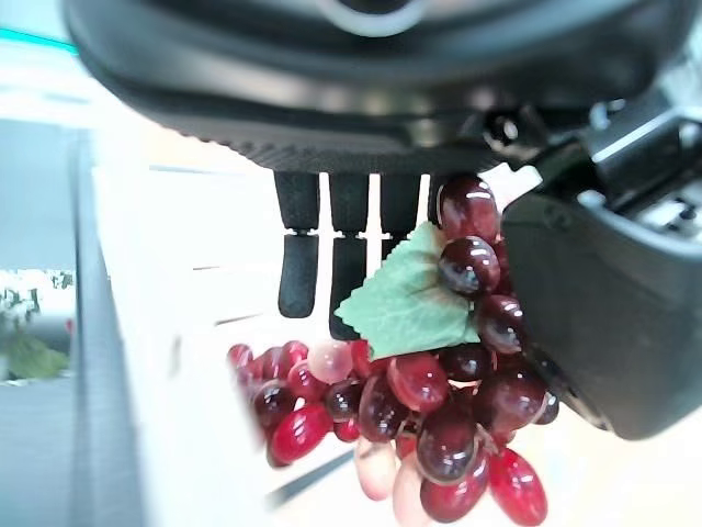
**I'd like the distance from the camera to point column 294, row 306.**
0.12 metres.

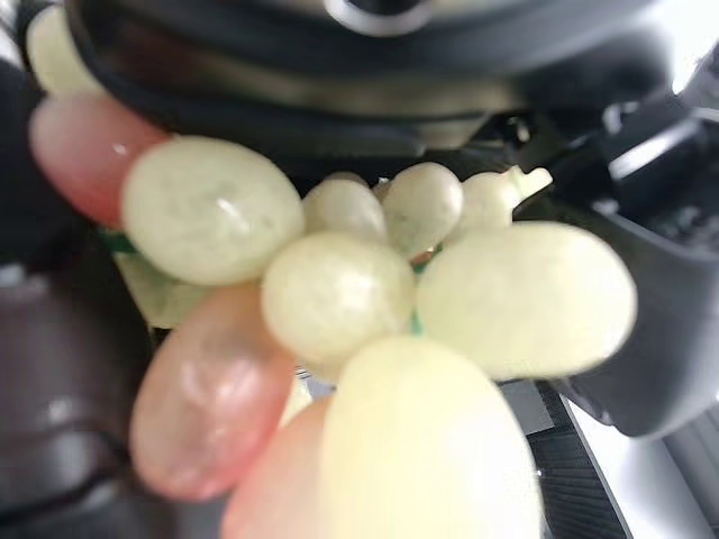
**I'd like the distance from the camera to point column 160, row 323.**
0.08 metres.

